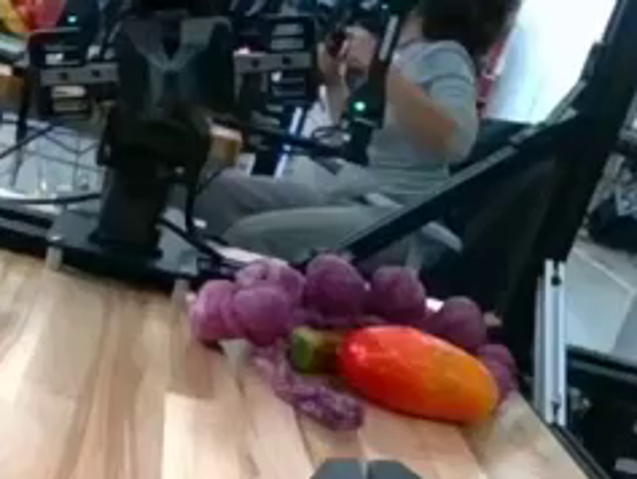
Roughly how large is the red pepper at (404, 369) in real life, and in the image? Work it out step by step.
Real size ≈ 11.8 cm
Opposite edges: (339, 351), (496, 396)
Size in pixels = √((496 − 339)² + (396 − 351)²) = 163 px
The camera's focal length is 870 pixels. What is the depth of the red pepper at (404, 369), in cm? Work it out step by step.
Distance from the camera = focal length × real size / size in pixels = 870 × 11.8 / 163 = 63.0 cm
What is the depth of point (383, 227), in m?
0.757
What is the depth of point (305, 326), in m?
0.648
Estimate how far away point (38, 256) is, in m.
0.724
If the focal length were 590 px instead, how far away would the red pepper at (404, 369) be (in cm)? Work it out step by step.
Distance from the camera = focal length × real size / size in pixels = 590 × 11.8 / 163 = 42.7 cm
